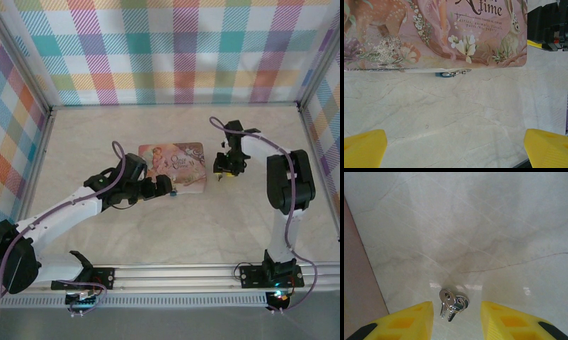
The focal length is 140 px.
From the tips of the fingers, how far forward along the approach axis is the pink illustrated tin at 449,31?
(1) 3.2 in
(2) 6.3 in

1

am I lined up on the pink illustrated tin at 449,31 to within 1 in
(1) Yes
(2) No

2

